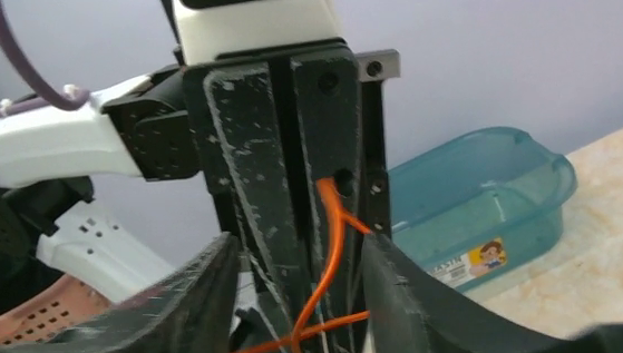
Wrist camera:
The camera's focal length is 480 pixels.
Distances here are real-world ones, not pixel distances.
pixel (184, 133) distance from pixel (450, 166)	536 mm
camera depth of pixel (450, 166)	733 mm
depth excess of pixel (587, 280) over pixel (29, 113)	133 mm
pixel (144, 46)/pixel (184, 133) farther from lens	pixel (144, 46)
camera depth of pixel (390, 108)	720 mm
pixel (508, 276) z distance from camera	569 mm
